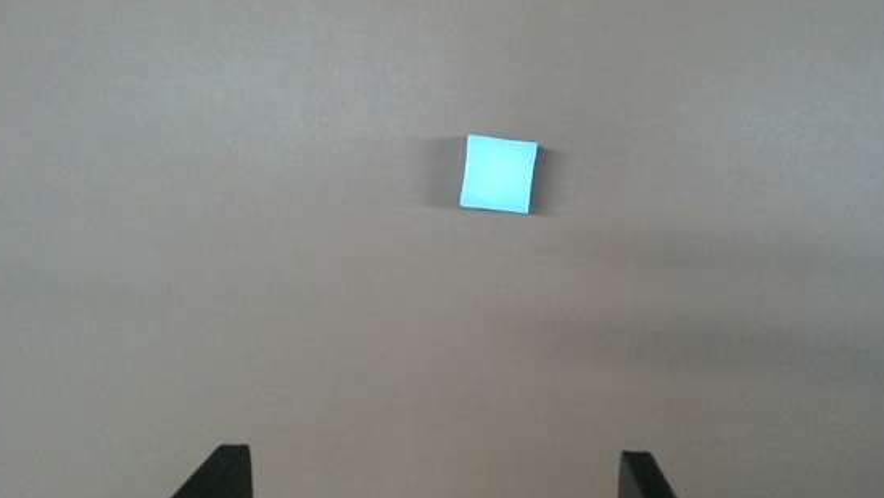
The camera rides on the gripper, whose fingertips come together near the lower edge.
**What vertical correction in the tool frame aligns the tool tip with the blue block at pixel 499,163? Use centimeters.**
10.3 cm up.

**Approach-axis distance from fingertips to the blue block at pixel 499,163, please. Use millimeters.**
382 mm.

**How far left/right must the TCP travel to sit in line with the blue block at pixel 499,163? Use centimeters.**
3.1 cm to the right.

